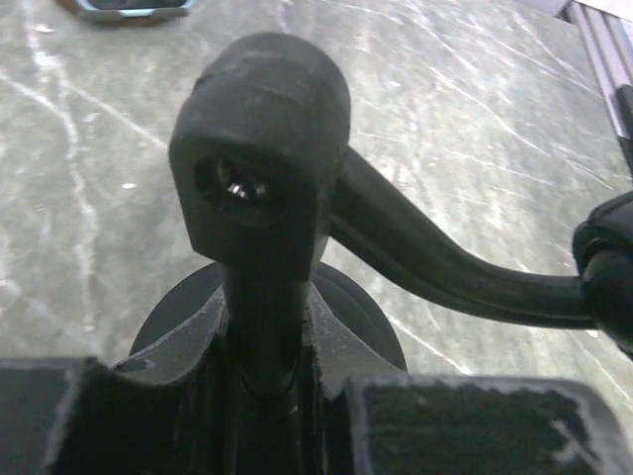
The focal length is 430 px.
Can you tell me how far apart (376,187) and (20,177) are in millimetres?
204

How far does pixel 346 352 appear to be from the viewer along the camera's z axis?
8.6 centimetres

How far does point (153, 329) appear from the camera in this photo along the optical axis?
0.565 ft

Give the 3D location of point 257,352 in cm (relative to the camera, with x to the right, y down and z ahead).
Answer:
(-1.5, 3.0, 10.8)

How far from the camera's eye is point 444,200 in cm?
28.3

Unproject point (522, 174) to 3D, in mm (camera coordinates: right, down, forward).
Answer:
(152, -46, 323)

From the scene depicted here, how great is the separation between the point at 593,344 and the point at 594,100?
28.2 centimetres

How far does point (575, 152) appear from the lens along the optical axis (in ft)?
1.19

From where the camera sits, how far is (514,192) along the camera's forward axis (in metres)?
0.31

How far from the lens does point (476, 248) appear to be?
26.7cm

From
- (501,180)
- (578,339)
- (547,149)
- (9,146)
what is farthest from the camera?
(547,149)

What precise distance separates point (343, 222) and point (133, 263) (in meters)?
0.15

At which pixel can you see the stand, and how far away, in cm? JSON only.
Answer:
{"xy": [260, 148], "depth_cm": 5.8}

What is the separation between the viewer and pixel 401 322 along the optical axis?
8.75 inches

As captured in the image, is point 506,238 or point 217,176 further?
point 506,238

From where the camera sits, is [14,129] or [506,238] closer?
[14,129]

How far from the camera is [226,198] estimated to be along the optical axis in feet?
0.22

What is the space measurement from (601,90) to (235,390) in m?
0.48
